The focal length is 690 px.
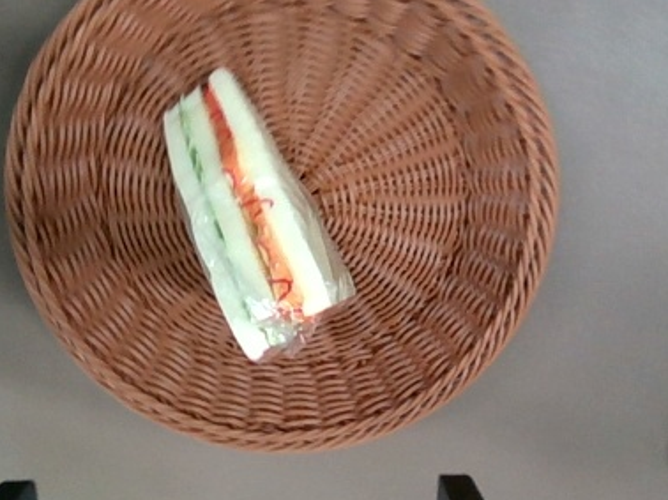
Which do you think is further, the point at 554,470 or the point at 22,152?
the point at 554,470

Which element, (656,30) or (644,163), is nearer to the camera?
(656,30)

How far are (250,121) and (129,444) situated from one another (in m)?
0.257

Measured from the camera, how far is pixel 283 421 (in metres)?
0.419

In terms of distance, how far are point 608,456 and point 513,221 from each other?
0.729 ft

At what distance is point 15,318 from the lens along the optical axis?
0.437 metres

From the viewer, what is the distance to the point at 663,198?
429 millimetres

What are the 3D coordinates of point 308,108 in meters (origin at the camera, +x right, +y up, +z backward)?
(-0.014, 0.079, -0.384)

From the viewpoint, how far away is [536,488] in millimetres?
500

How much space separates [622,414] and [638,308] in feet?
0.268

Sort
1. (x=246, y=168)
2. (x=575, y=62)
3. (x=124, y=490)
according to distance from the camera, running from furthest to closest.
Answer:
(x=124, y=490)
(x=575, y=62)
(x=246, y=168)

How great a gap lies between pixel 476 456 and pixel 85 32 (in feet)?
1.218

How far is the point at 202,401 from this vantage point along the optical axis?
0.415 meters

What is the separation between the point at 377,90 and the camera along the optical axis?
0.384 metres

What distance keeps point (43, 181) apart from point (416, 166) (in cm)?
20.7

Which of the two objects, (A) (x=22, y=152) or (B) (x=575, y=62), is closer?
(A) (x=22, y=152)

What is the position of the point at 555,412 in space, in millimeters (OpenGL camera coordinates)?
(155, -114, -478)

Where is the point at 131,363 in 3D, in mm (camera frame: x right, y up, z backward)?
(-120, -67, -403)

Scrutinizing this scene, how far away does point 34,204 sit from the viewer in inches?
14.39

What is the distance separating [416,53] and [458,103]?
0.119ft

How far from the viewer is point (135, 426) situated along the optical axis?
46.7 cm

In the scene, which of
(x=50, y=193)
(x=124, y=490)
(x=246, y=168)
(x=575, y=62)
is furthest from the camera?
(x=124, y=490)

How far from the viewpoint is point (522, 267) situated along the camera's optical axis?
37.6 centimetres
